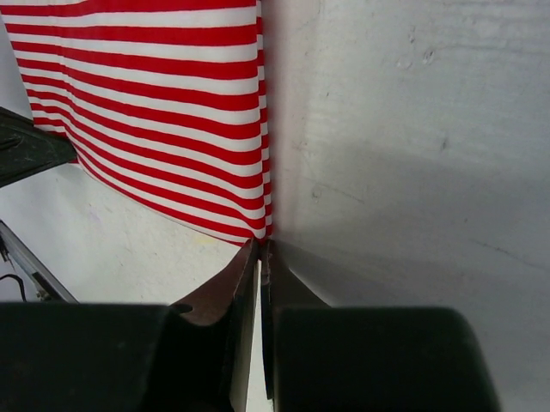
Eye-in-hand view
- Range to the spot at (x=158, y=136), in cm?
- 15.2 cm
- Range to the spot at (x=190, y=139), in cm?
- 13.9 cm
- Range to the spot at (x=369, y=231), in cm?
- 11.4 cm
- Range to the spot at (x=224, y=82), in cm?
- 11.3 cm
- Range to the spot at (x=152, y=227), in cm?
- 22.1 cm
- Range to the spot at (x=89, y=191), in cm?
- 27.4 cm
